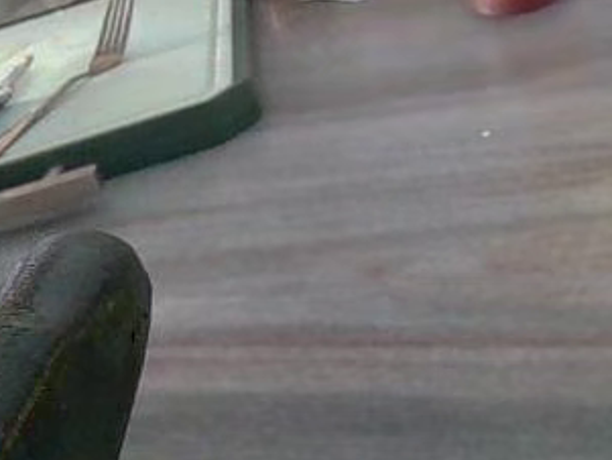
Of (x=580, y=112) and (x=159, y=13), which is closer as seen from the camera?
(x=580, y=112)

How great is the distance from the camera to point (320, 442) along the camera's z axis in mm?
213

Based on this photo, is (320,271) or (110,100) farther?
(110,100)

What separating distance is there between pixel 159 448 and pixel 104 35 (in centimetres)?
43.0

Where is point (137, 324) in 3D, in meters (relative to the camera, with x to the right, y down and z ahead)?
(-0.020, 0.011, 0.099)

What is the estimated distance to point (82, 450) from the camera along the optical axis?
0.267 feet

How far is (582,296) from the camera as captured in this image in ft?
0.75

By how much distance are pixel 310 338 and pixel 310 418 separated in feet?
0.11

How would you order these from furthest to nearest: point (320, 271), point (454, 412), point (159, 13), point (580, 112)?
point (159, 13), point (580, 112), point (320, 271), point (454, 412)

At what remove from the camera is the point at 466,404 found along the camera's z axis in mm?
207

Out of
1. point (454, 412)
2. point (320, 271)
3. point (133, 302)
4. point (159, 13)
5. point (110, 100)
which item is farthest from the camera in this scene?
point (159, 13)

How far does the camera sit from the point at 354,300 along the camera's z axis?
10.30 inches

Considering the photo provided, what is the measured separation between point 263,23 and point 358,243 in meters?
0.33

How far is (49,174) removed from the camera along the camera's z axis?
41.5 cm

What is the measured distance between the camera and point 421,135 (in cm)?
35.3

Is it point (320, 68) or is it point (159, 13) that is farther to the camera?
point (159, 13)

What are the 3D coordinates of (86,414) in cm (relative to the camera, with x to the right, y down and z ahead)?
(-2.1, 1.8, 8.2)

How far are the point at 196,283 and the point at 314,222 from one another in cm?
5.0

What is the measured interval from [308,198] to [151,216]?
0.244 feet

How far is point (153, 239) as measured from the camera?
343 mm

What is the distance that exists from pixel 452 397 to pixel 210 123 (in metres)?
0.24

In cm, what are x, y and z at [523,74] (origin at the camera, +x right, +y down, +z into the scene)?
(10.1, -7.3, 37.9)

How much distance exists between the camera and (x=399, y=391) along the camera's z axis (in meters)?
0.22
